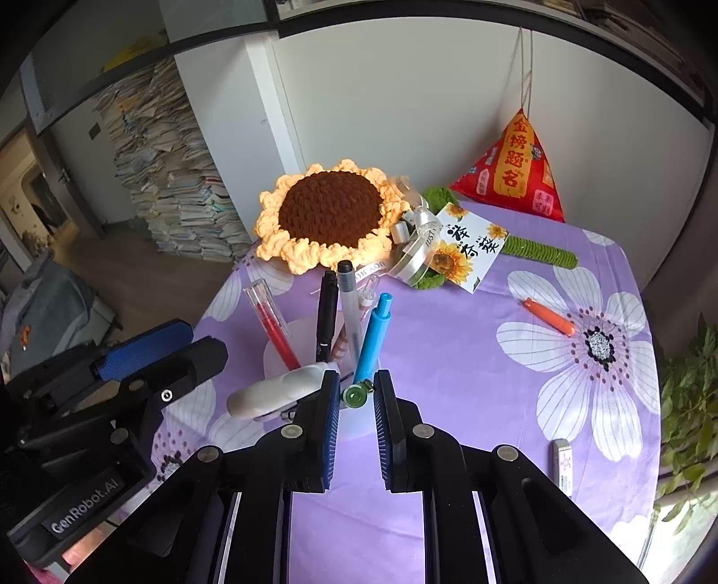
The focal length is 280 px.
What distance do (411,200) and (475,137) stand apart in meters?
0.322

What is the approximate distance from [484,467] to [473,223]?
0.986ft

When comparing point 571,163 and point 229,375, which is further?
point 571,163

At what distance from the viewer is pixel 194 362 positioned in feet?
0.343

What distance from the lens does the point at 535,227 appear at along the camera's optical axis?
1.083ft

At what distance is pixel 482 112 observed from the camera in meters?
0.401

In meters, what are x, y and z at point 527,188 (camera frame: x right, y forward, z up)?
(0.279, 0.357, 0.193)

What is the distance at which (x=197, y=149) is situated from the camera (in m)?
0.681

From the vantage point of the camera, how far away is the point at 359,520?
0.565 feet

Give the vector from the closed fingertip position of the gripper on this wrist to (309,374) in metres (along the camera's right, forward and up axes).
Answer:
(-0.027, 0.023, -0.002)

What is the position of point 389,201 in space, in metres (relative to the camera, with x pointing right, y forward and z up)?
(0.041, 0.328, 0.132)

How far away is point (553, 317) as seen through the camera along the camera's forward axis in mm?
241

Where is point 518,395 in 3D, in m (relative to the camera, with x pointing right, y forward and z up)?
(0.148, 0.213, -0.081)

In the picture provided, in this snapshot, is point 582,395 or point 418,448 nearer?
point 418,448

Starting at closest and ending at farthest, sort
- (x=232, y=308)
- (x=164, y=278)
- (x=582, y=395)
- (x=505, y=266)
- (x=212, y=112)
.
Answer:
(x=582, y=395)
(x=505, y=266)
(x=232, y=308)
(x=212, y=112)
(x=164, y=278)

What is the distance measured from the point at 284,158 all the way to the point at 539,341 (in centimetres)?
63.6

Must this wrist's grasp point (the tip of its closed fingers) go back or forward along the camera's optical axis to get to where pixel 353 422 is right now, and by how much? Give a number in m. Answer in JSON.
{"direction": "forward", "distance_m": 0.085}

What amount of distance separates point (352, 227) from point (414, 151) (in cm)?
36.2

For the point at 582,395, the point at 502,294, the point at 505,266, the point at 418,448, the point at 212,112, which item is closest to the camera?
the point at 418,448

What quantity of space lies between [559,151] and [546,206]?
198 millimetres

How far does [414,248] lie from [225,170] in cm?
65.3

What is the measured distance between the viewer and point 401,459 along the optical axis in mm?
71

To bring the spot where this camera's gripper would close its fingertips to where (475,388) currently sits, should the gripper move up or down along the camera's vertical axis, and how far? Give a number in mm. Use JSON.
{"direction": "down", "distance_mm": 37}

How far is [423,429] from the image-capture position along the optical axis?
79 mm

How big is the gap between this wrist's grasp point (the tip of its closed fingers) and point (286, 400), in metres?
0.038

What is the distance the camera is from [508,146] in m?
0.363
